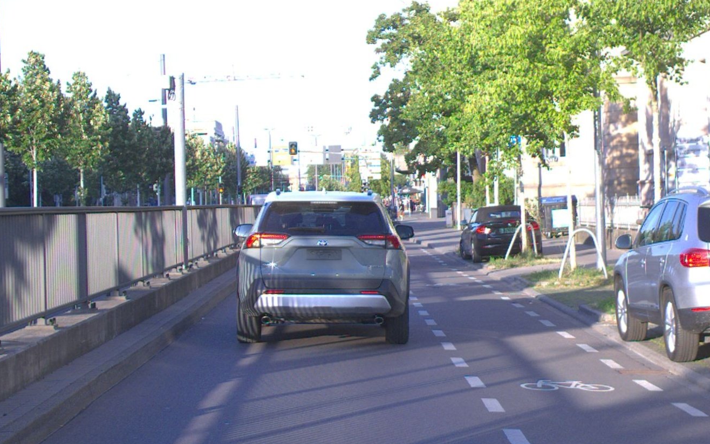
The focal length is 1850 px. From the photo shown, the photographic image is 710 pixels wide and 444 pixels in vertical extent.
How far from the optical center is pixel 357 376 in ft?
53.8

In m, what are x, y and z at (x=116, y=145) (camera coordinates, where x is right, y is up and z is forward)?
(-8.83, 2.82, 68.61)

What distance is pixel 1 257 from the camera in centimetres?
1292

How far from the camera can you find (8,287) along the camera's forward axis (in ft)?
43.5

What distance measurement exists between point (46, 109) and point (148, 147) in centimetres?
1912

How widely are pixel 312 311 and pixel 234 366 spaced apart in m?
1.51

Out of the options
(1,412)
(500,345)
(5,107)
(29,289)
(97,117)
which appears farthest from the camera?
(97,117)

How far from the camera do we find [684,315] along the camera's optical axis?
17.8 meters

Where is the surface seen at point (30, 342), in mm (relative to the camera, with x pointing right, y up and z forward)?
(-2473, -910, 14121)

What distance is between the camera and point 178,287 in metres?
23.5

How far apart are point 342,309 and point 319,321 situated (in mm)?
337

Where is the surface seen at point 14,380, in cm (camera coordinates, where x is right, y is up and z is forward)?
(-227, -105, 1239)

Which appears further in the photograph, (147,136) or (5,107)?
(147,136)

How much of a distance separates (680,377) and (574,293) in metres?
13.0

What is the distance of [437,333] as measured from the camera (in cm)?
2176

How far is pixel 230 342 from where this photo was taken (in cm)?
1979

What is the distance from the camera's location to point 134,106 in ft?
259

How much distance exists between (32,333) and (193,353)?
3845 millimetres

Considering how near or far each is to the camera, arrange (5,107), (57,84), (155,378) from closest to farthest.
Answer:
1. (155,378)
2. (5,107)
3. (57,84)

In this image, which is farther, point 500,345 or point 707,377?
point 500,345

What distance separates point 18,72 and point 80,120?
1068 cm

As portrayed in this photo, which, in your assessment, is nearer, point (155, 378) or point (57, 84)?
point (155, 378)

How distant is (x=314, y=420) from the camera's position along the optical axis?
42.8 ft
